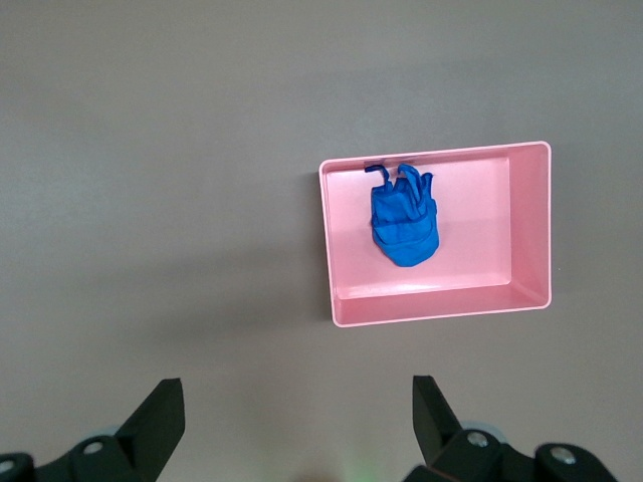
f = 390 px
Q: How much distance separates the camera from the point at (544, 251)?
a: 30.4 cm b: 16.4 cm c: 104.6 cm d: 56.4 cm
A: d
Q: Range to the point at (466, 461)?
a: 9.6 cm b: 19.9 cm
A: a
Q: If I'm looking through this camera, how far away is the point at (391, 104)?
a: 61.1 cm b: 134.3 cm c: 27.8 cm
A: a
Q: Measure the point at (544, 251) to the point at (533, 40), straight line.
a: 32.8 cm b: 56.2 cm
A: a
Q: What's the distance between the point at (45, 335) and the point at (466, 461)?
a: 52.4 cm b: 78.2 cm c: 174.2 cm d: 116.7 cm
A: b
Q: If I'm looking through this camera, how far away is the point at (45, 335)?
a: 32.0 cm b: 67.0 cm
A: b
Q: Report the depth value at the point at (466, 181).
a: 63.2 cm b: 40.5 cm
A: a
